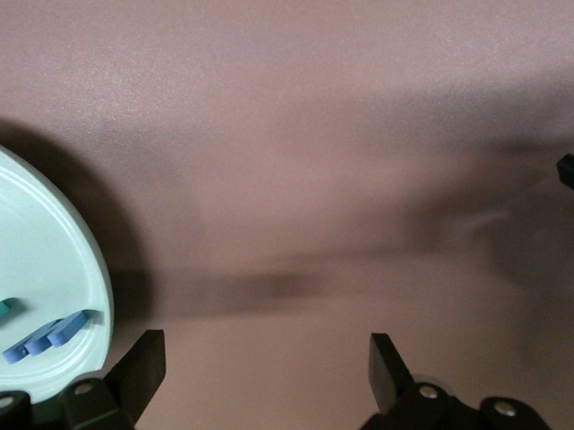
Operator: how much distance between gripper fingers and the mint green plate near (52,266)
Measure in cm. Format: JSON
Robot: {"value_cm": 14.9}
